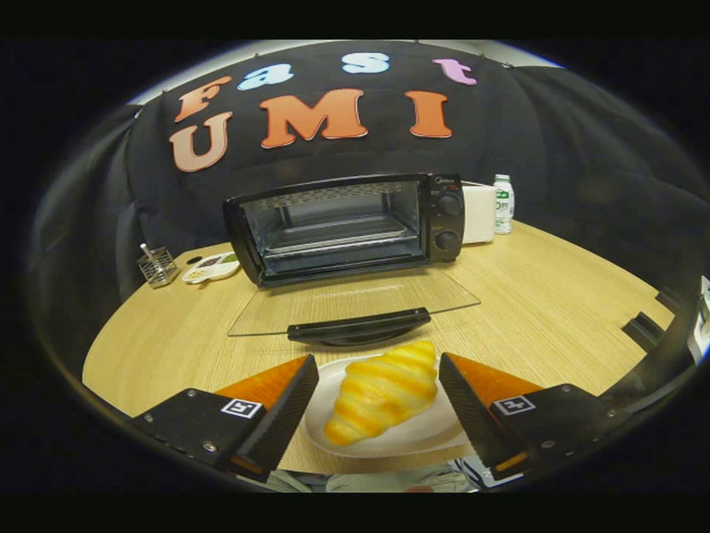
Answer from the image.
For this image, determine the depth of the toaster oven at [347, 226]. Answer in mm. No need to be exact. Reply in plain English. It's about 520 millimeters away.
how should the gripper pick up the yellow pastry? close the jaws gently on its sides so it doesn't get squashed, then lift it straight up.
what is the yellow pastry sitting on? it's sitting on a white plate on the table.
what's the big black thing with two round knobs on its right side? a toaster oven
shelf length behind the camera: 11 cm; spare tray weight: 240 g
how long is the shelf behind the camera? 11 cm
